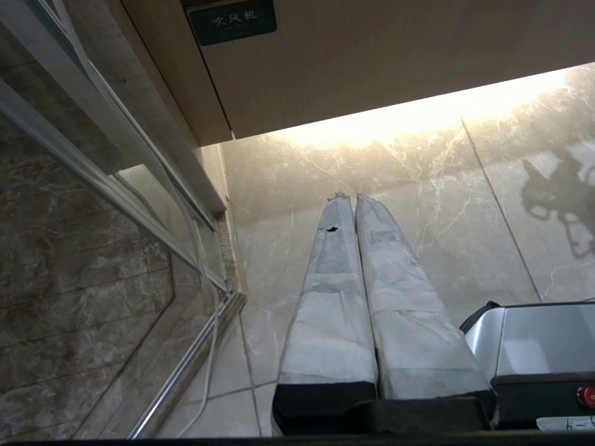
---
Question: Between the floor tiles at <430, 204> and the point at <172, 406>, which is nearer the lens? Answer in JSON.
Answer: {"value": "point at <172, 406>"}

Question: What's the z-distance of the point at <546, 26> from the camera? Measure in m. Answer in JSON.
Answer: {"value_m": 0.602}

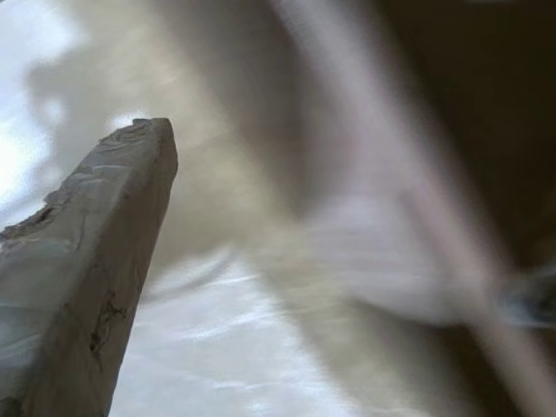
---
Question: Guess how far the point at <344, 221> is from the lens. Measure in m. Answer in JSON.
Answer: {"value_m": 0.532}

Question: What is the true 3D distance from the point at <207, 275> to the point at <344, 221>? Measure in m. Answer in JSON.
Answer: {"value_m": 0.122}

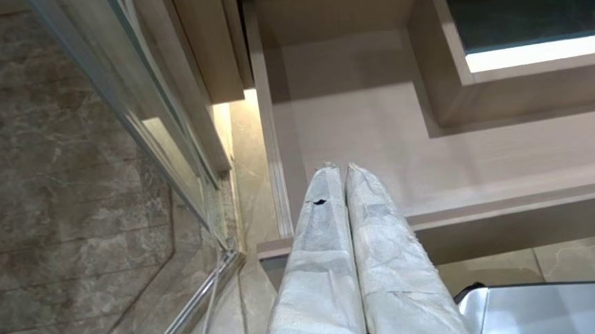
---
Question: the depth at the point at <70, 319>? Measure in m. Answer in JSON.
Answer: {"value_m": 0.774}

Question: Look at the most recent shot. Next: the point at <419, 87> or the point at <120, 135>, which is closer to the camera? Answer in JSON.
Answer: {"value": "point at <419, 87>"}

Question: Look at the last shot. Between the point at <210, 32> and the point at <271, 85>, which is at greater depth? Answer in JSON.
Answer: {"value": "point at <271, 85>"}

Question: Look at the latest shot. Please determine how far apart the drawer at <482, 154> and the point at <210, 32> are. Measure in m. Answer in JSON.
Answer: {"value_m": 0.430}

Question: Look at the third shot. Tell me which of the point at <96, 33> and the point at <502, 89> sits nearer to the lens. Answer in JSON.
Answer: {"value": "point at <96, 33>"}

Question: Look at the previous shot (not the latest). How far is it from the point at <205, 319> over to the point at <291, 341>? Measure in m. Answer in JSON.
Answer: {"value_m": 0.077}

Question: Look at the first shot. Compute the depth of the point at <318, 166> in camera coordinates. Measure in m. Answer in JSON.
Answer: {"value_m": 0.904}

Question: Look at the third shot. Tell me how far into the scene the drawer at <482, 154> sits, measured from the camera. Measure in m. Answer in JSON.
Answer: {"value_m": 0.668}

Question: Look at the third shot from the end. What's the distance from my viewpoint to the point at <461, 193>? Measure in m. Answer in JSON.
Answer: {"value_m": 0.853}

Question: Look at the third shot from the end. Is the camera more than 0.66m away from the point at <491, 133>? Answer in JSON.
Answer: {"value": true}

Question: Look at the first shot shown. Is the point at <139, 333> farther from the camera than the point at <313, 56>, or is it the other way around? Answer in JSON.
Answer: {"value": "point at <139, 333>"}

